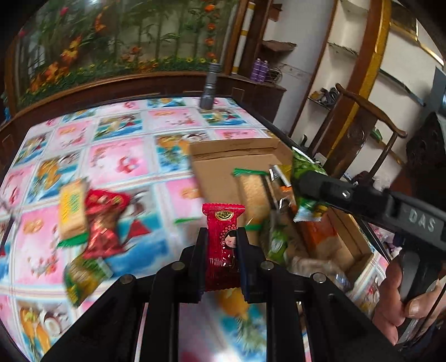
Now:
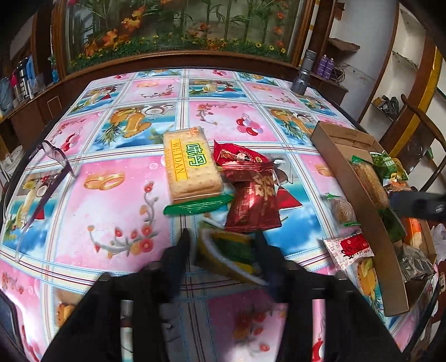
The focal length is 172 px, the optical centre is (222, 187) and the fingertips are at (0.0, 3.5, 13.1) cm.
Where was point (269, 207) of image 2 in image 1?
[110, 239]
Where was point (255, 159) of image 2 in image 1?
[111, 200]
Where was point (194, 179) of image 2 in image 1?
[71, 222]
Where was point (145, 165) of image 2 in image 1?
[54, 212]
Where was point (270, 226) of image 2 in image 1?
[115, 253]
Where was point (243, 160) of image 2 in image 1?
[101, 203]
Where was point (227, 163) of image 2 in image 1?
[92, 206]
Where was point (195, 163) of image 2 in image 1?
[73, 210]
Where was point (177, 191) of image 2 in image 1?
[64, 232]
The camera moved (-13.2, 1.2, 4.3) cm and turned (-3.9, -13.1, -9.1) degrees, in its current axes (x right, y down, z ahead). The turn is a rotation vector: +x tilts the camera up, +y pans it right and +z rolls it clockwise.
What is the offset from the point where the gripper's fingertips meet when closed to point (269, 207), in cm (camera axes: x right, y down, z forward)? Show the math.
Match in image 1: (110, 239)
Lens distortion: too large to triangulate
Depth by eye ≈ 13.7 cm
Right of the camera ≈ 3.9 cm
Down from the camera ≈ 1.7 cm
Offset = (right, down, depth) - fingertips = (3.9, 1.7, 13.7) - (0.0, 3.5, 13.1) = (3.9, -1.8, 0.6) cm
Between the fingers? maybe
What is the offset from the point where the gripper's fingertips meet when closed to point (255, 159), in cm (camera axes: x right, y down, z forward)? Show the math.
Match in image 1: (111, 200)
Lens distortion: too large to triangulate
Depth by eye ≈ 17.7 cm
Right of the camera = (x - centre x) · depth / focal length = (255 - 222) · 17.7 / 172 = 3.4 cm
Down from the camera = (y - centre y) · depth / focal length = (159 - 187) · 17.7 / 172 = -2.9 cm
Offset = (right, down, depth) - fingertips = (3.4, -2.9, 17.7) - (0.0, 3.5, 13.1) = (3.4, -6.4, 4.6) cm
Between the fingers? no
